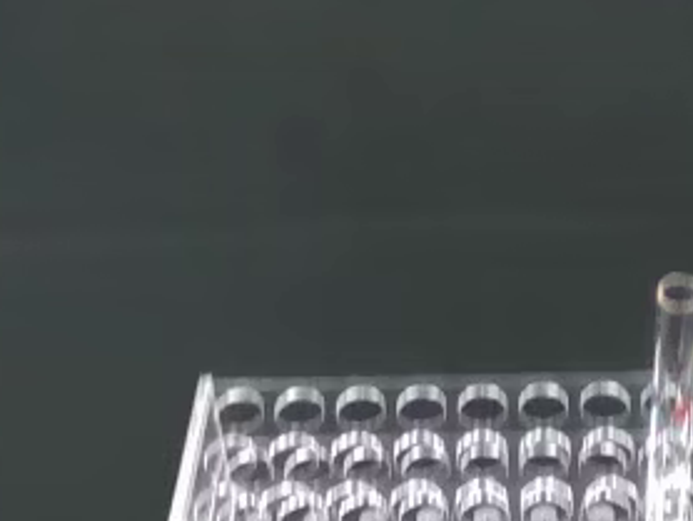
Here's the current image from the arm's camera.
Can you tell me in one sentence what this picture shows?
A clear rack with rows of round holes sits against a dark background, with a clear test tube standing upright at the right edge.
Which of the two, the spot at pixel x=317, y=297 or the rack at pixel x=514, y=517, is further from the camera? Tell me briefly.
The spot at pixel x=317, y=297 is the farther one.
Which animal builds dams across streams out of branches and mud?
The beaver
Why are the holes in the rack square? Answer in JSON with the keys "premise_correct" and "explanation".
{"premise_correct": false, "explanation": "The holes in the rack are round, not square."}
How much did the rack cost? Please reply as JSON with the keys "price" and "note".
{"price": null, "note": "The photo doesn't show what the rack cost, so I can't tell."}
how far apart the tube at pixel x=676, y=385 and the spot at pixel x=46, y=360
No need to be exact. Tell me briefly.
Looks like 33 cm.
